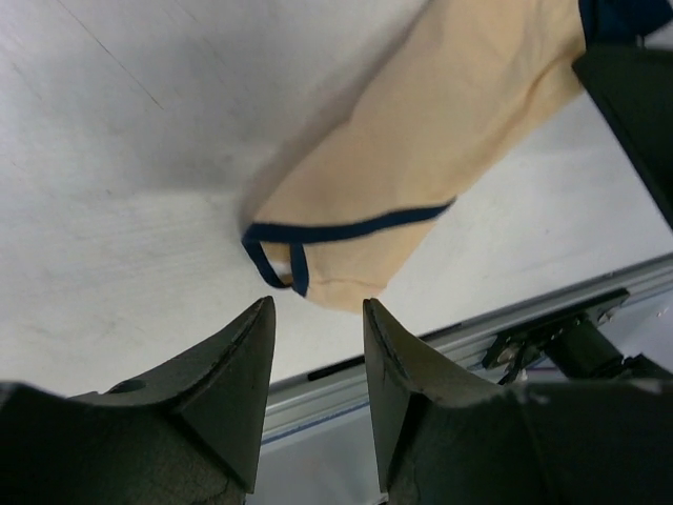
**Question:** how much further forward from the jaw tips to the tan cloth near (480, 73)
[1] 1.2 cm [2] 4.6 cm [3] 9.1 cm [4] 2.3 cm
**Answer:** [3]

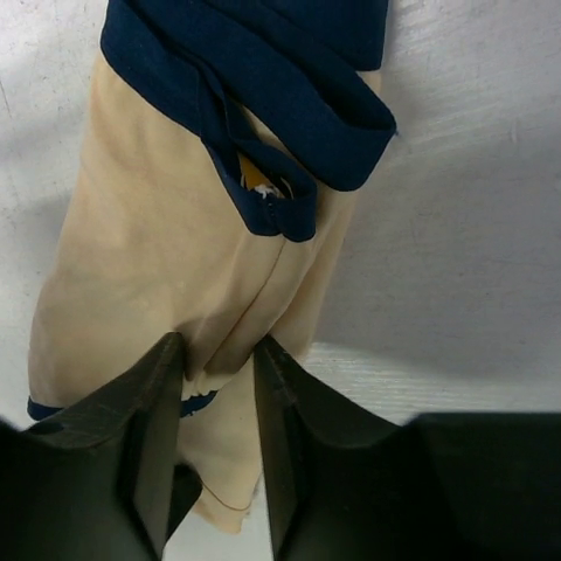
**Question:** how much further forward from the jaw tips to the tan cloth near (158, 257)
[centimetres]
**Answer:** 1.5 cm.

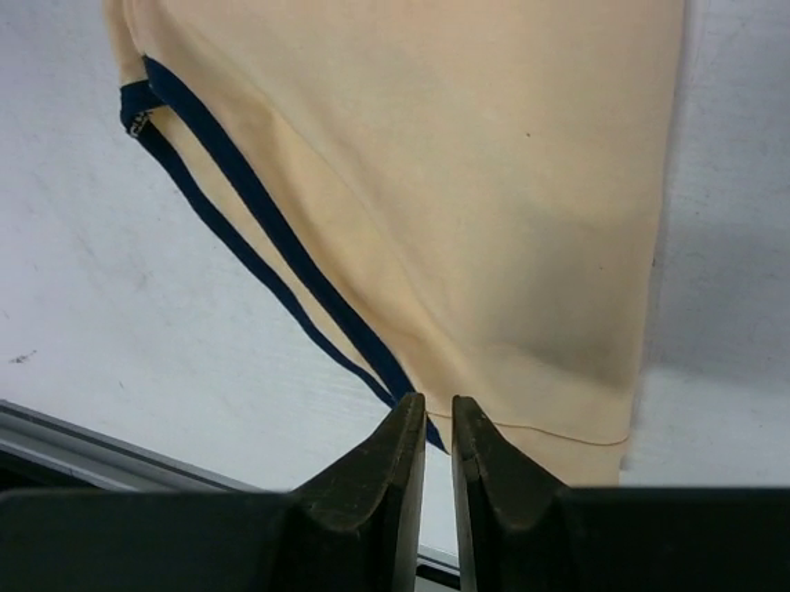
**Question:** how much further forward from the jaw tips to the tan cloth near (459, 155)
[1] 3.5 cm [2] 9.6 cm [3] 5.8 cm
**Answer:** [3]

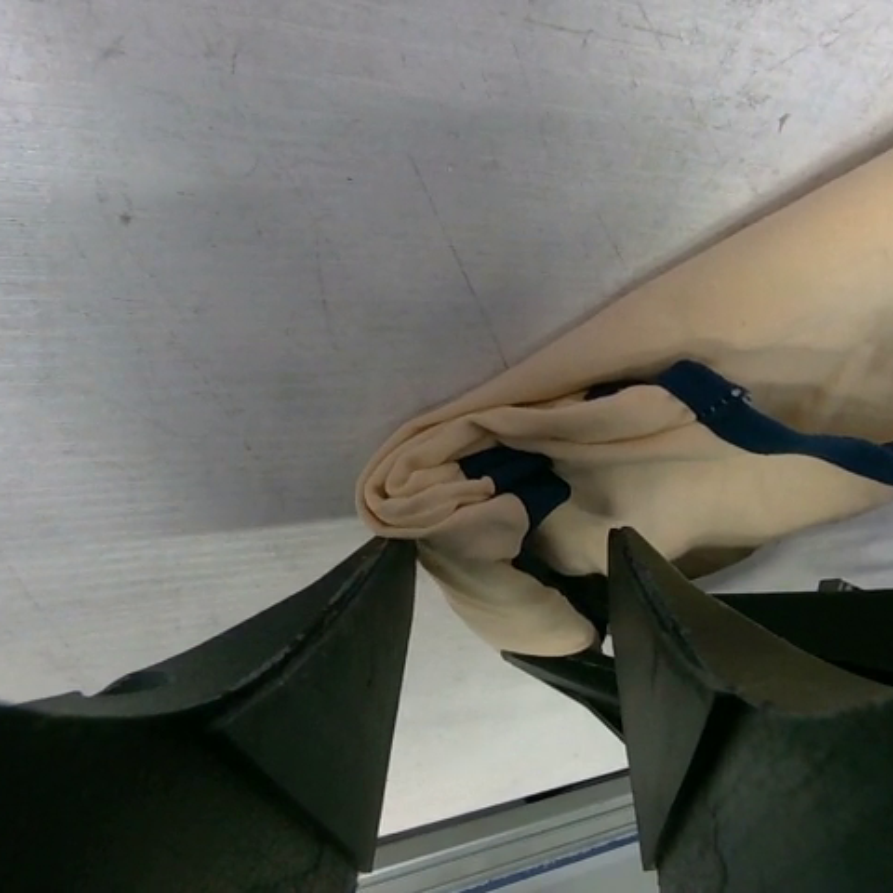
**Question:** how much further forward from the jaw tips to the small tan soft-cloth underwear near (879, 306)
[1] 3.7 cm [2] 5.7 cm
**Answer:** [1]

